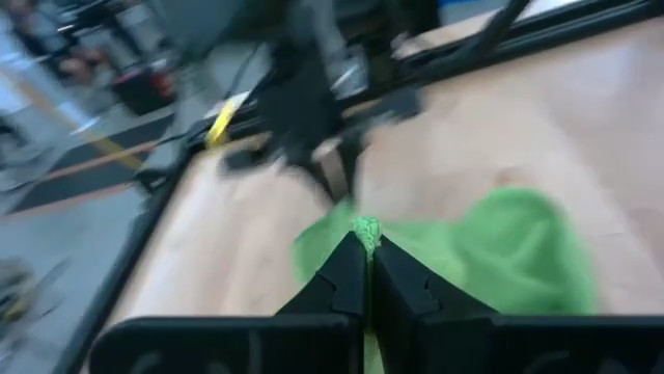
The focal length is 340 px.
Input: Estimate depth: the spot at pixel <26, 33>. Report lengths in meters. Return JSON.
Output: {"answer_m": 3.42}
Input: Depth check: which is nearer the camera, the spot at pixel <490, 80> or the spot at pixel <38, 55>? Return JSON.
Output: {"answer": "spot at pixel <490, 80>"}
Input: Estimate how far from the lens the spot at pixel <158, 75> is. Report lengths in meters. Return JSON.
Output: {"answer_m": 3.32}
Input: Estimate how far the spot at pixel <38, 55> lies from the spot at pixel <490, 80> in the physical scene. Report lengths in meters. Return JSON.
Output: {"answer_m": 4.75}
